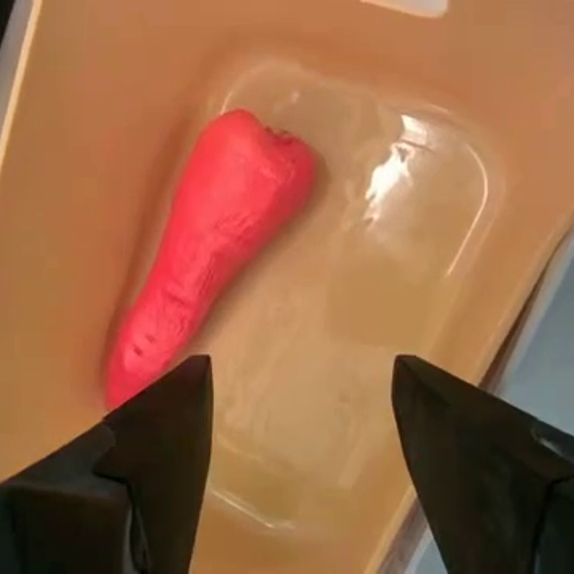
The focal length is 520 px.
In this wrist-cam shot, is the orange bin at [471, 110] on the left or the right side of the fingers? right
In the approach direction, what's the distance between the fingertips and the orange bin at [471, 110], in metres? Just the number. 0.078
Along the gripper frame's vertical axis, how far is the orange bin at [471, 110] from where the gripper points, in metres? 0.054 up
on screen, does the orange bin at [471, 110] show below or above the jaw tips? above
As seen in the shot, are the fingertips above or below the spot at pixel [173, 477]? above
